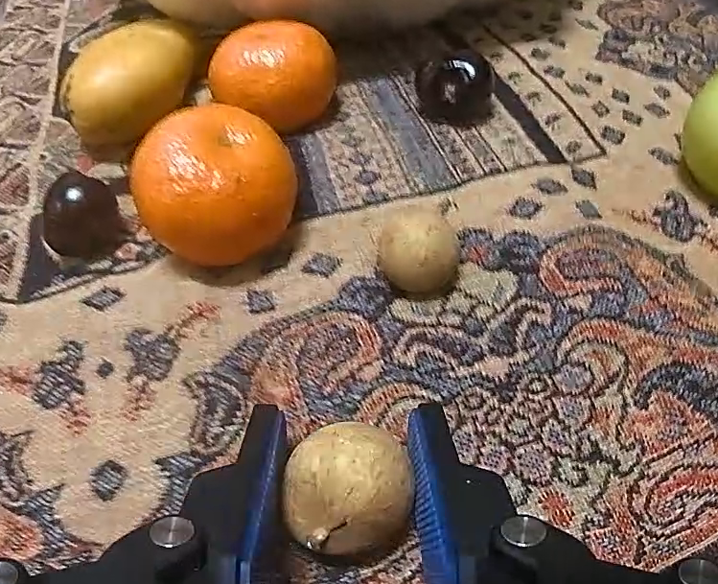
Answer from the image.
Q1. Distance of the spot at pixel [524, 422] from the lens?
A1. roughly 13.3 centimeters

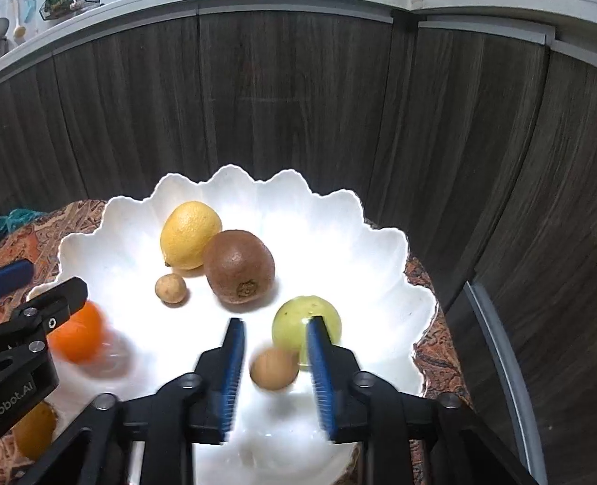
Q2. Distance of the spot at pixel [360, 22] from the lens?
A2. roughly 45.0 centimeters

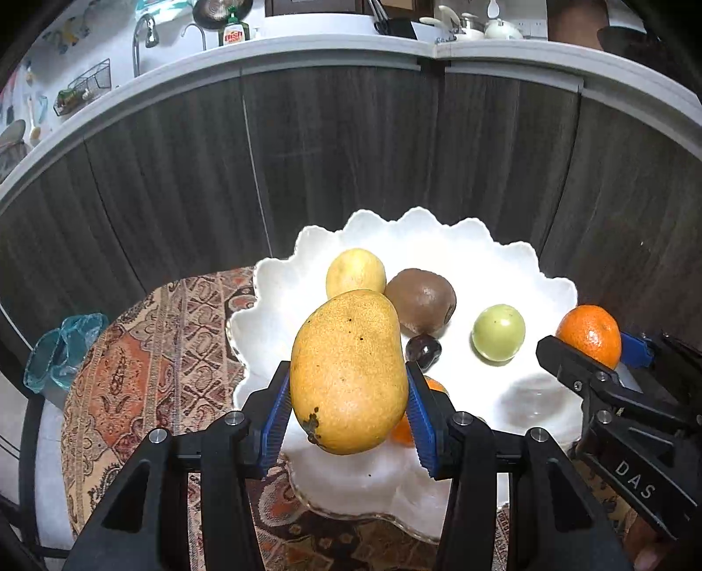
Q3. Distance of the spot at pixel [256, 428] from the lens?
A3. roughly 7.1 centimeters

